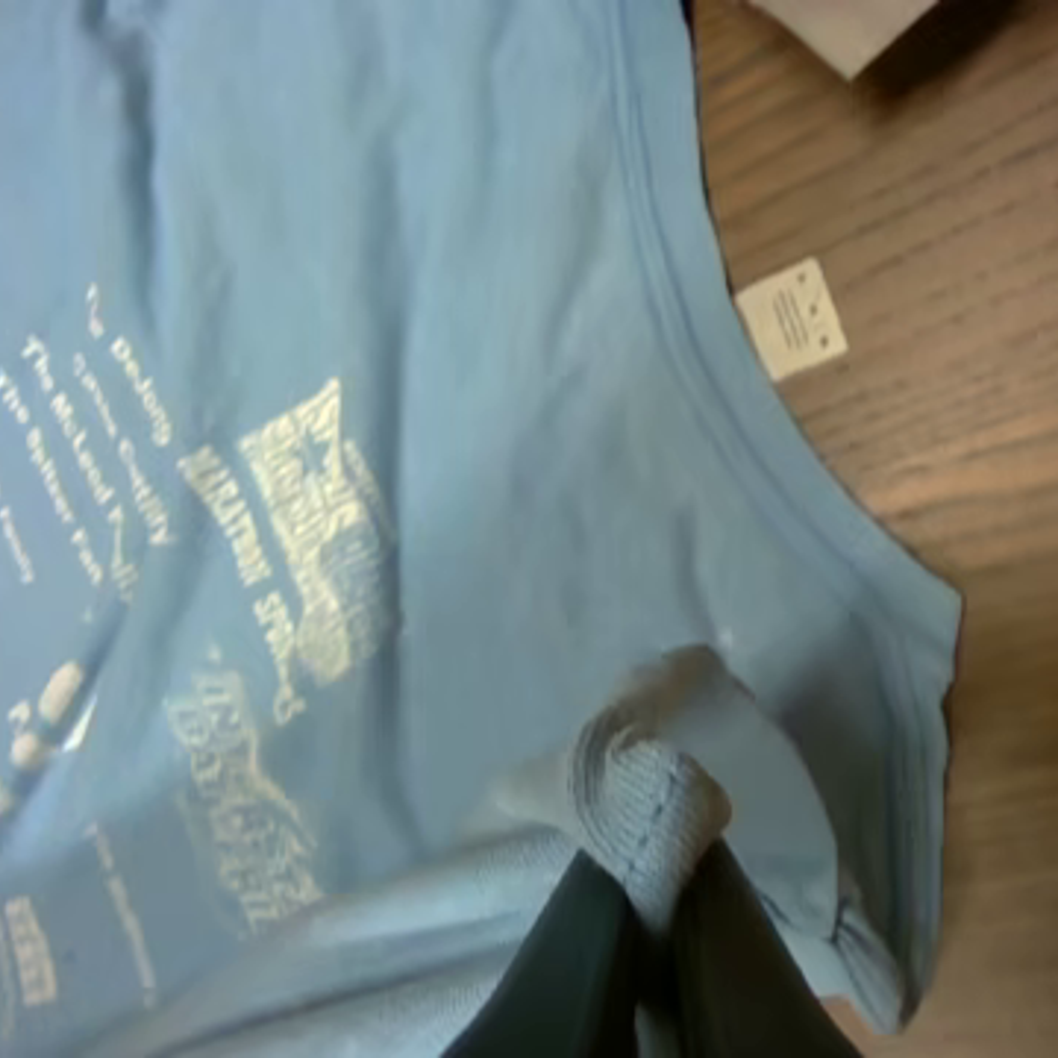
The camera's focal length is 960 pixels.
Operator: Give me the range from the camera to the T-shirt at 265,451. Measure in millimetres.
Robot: Approx. 318 millimetres
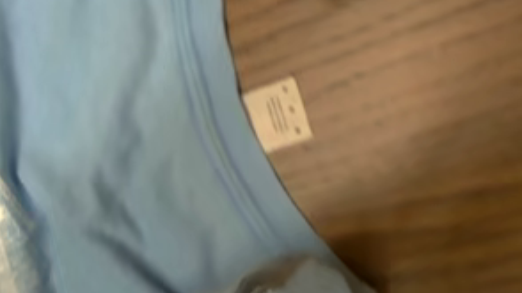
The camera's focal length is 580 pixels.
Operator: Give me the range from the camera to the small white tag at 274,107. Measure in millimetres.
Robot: Approx. 239 millimetres
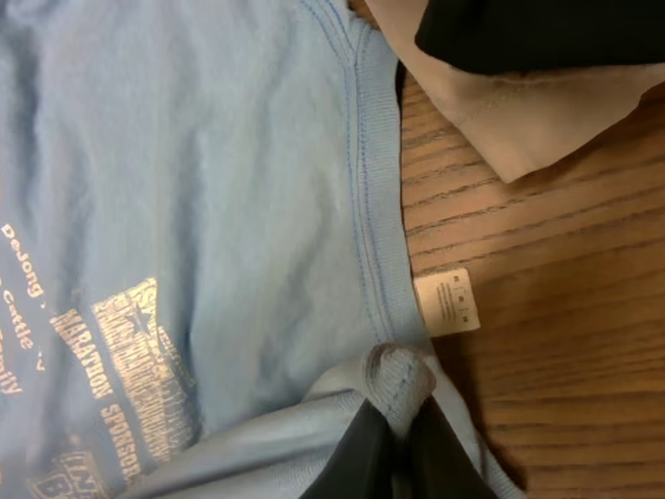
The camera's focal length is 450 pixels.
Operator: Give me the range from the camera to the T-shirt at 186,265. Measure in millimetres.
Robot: Approx. 222 millimetres
